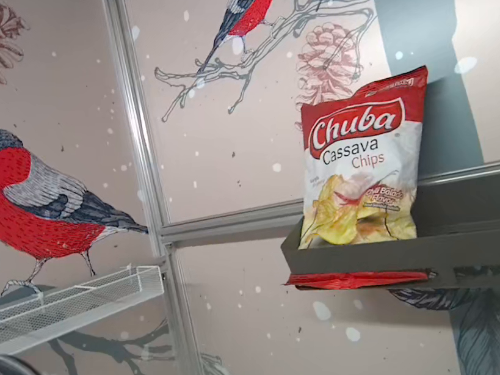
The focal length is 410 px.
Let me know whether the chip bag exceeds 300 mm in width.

no

